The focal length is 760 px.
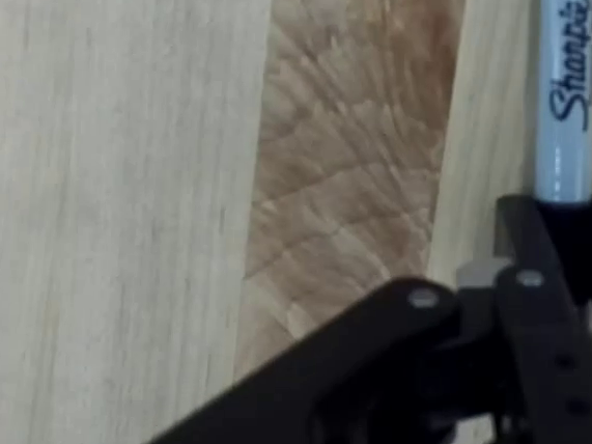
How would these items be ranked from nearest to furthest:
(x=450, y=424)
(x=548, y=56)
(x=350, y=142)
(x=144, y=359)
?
(x=450, y=424) < (x=548, y=56) < (x=350, y=142) < (x=144, y=359)

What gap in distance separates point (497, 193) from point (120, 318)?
0.307ft

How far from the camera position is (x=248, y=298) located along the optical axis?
7.31 inches

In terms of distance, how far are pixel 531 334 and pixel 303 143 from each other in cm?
8.6

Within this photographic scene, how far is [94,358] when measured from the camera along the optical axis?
0.195m

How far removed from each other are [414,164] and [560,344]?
3.13 inches

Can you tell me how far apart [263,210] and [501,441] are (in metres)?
0.097

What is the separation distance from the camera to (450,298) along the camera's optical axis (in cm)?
11.9

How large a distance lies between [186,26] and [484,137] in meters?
0.071

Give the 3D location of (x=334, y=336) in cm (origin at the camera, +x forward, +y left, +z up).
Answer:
(11.2, -0.6, -1.7)

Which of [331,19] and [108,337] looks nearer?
[331,19]

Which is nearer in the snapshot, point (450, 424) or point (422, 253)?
point (450, 424)

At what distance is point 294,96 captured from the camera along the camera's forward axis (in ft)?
0.567

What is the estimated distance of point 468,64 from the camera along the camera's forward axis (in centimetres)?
16.5

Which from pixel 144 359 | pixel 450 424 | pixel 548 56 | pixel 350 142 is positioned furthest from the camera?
pixel 144 359

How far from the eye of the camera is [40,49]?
0.592 ft

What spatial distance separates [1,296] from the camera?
196 mm

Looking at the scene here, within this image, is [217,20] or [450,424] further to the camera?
[217,20]

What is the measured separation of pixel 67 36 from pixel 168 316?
0.223ft

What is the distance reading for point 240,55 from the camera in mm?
173

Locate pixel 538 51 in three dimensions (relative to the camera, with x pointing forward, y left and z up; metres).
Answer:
(0.161, -0.054, 0.038)

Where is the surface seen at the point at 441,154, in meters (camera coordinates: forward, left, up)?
(0.170, -0.033, 0.015)

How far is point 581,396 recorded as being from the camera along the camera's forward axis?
88 millimetres
